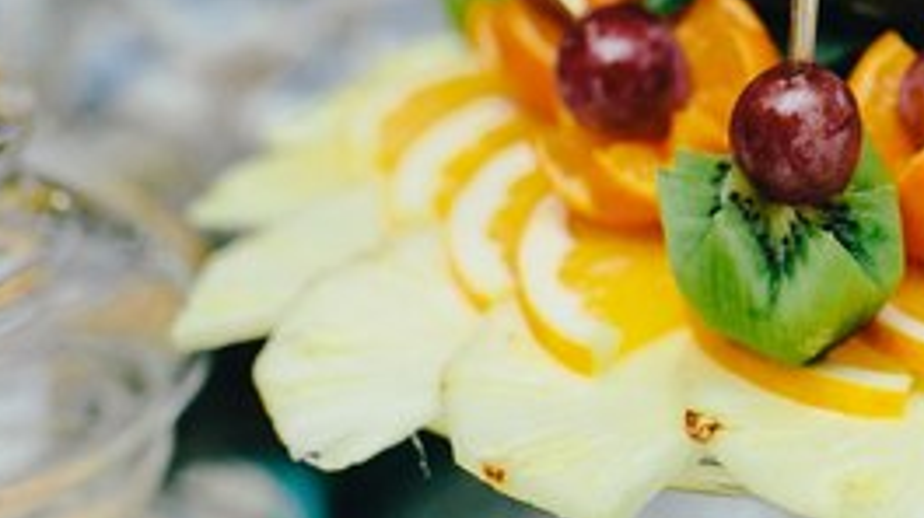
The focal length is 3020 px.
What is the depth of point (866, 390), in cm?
48.1
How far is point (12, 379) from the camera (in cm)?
57.3
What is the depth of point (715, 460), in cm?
48.2
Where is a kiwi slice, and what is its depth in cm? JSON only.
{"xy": [782, 253], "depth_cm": 47.6}
